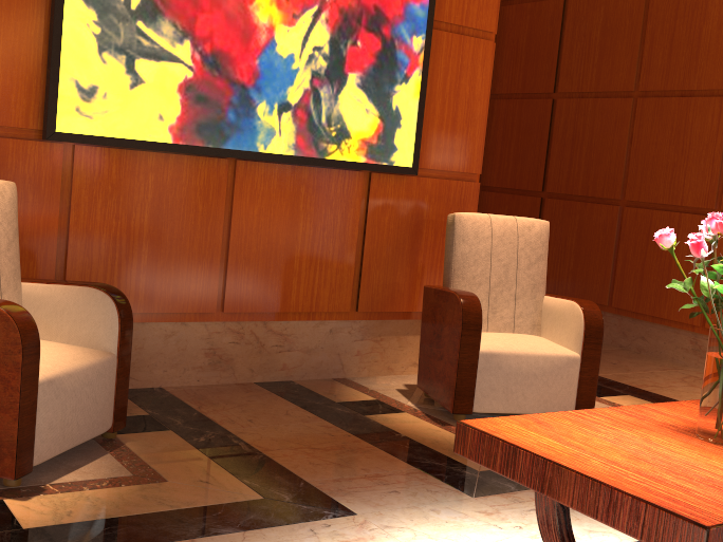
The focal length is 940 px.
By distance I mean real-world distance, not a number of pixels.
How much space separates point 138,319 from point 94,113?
3.22 ft

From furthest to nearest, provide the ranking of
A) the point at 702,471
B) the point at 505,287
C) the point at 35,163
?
the point at 505,287 → the point at 35,163 → the point at 702,471

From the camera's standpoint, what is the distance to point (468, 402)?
4.40 metres

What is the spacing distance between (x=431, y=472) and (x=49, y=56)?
2.33 m

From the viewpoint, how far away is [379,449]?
386cm

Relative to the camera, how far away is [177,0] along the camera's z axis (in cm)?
415

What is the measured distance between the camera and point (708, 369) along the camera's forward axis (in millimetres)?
2401

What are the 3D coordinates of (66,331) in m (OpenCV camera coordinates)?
(-1.14, 0.23, 3.57)

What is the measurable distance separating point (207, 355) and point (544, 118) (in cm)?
413

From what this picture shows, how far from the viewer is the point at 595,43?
723 cm

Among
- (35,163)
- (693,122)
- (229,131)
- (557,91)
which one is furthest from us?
(557,91)

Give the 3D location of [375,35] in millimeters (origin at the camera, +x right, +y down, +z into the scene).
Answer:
(73, -1206, 4776)

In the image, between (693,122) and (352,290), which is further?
(693,122)

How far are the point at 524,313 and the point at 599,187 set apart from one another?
8.71 feet

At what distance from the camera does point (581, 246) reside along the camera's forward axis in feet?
24.0

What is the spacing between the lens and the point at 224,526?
9.49 feet

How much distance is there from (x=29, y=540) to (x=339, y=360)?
8.47 feet

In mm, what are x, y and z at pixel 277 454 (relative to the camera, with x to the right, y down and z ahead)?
(-328, 716, 3652)

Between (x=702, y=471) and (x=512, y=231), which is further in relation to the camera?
(x=512, y=231)

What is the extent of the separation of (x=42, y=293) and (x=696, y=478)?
2494mm

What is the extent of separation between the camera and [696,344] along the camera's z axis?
21.4 ft

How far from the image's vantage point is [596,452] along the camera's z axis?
2198 mm
